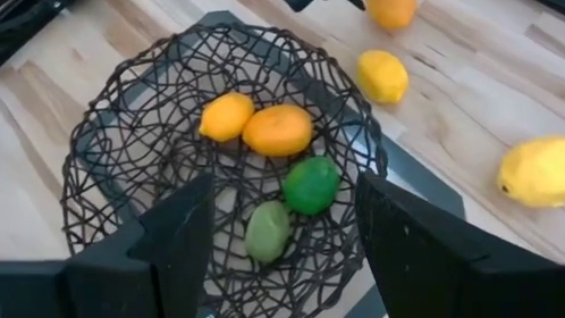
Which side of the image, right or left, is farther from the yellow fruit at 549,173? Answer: Left
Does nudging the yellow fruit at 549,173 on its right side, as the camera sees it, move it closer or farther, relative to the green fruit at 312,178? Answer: Closer
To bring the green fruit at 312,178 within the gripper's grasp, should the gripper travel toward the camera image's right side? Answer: Yes
